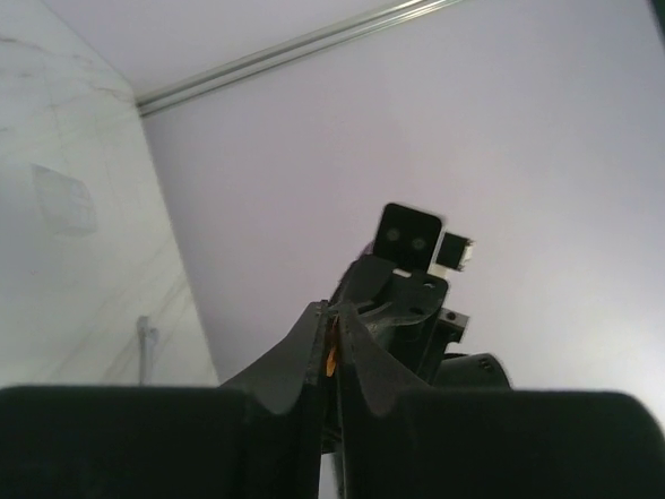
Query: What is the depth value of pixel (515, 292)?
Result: 0.771 metres
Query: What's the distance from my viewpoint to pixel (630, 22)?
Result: 0.799 metres
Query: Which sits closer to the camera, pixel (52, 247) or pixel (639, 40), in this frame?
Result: pixel (52, 247)
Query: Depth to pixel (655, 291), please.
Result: 0.760 metres
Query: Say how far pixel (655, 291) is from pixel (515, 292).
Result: 0.242 metres
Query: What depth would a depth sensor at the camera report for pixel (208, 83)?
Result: 0.808 metres
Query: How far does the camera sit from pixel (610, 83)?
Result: 0.791 metres
